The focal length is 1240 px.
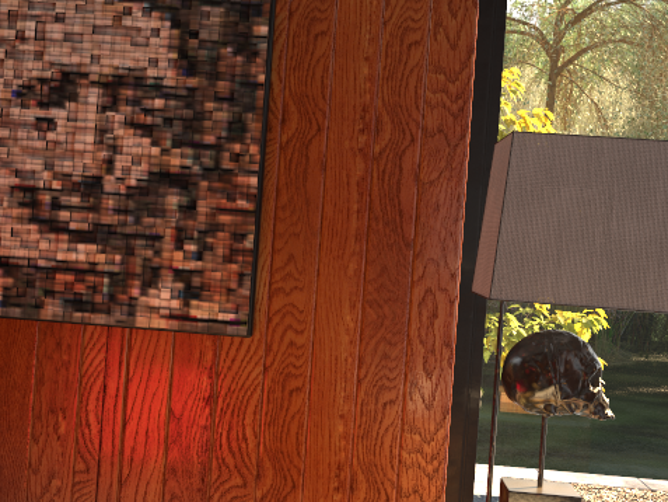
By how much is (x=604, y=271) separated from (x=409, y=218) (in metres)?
1.18

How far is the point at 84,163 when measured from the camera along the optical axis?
123 inches

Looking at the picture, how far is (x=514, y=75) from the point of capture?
3.23m

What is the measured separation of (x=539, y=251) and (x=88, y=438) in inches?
62.3

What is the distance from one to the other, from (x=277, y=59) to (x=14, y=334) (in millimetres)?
986

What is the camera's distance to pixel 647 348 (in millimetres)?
3236

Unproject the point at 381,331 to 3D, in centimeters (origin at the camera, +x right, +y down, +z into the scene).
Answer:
(12, 20, 317)

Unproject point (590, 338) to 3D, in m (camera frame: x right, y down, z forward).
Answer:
(0.65, 0.22, 3.24)

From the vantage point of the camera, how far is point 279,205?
3169mm

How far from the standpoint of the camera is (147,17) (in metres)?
3.10

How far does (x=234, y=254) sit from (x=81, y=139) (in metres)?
0.49

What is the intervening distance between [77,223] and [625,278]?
1.57 metres

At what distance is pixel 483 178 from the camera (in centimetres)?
323

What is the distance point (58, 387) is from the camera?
3185mm

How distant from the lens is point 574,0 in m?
3.23

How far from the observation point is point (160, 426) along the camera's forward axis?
10.4 ft

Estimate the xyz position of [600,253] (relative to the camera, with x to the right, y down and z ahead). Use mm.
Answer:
(421, 3, 2019)

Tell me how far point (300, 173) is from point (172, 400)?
2.19 ft
